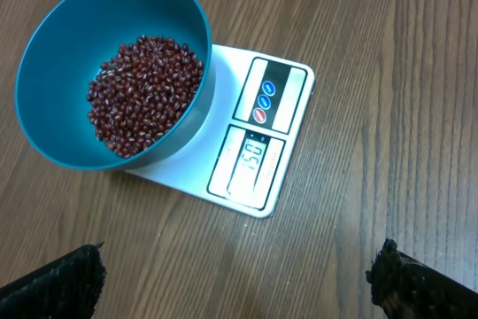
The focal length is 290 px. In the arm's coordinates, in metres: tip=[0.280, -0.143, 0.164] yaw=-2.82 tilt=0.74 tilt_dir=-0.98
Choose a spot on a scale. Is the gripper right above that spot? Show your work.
Scale: at (224, 72)
Spot straight below the gripper: (286, 244)
Gap right in the picture: about -0.054 m
Gap up in the picture: about 0.164 m
Picture right, in the arm's axes = (cos(yaw), sin(yaw)) = (cos(-2.82), sin(-2.82)) = (-0.949, -0.316)
Picture up, in the arm's axes = (-sin(yaw), cos(yaw)) = (0.316, -0.949)
Move = gap right * picture right + gap up * picture up = -0.054 * (-0.949, -0.316) + 0.164 * (0.316, -0.949) = (0.103, -0.139) m
Target = tip + move = (0.280, -0.143) + (0.103, -0.139) = (0.383, -0.282) m
Length of the move = sqrt(0.103^2 + (-0.139)^2) = 0.173 m
Lined up (within 0.02 m)? 0.173 >= 0.02, so no
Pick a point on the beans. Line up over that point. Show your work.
Beans: at (144, 84)
Spot straight below the gripper: (286, 244)
Gap right in the picture: about -0.115 m
Gap up in the picture: about 0.136 m
Picture right, in the arm's axes = (cos(yaw), sin(yaw)) = (cos(-2.82), sin(-2.82)) = (-0.949, -0.316)
Picture up, in the arm's axes = (-sin(yaw), cos(yaw)) = (0.316, -0.949)
Move = gap right * picture right + gap up * picture up = -0.115 * (-0.949, -0.316) + 0.136 * (0.316, -0.949) = (0.152, -0.093) m
Target = tip + move = (0.280, -0.143) + (0.152, -0.093) = (0.432, -0.236) m
Length of the move = sqrt(0.152^2 + (-0.093)^2) = 0.178 m
Lined up to begin with (within 0.02 m)? 0.178 >= 0.02, so no
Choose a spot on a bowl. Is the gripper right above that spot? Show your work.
Bowl: at (57, 53)
Spot straight below the gripper: (286, 244)
Gap right in the picture: about -0.192 m
Gap up in the picture: about 0.165 m
Picture right, in the arm's axes = (cos(yaw), sin(yaw)) = (cos(-2.82), sin(-2.82)) = (-0.949, -0.316)
Picture up, in the arm's axes = (-sin(yaw), cos(yaw)) = (0.316, -0.949)
Move = gap right * picture right + gap up * picture up = -0.192 * (-0.949, -0.316) + 0.165 * (0.316, -0.949) = (0.234, -0.096) m
Target = tip + move = (0.280, -0.143) + (0.234, -0.096) = (0.514, -0.239) m
Length of the move = sqrt(0.234^2 + (-0.096)^2) = 0.253 m
Lined up (within 0.02 m)? 0.253 >= 0.02, so no
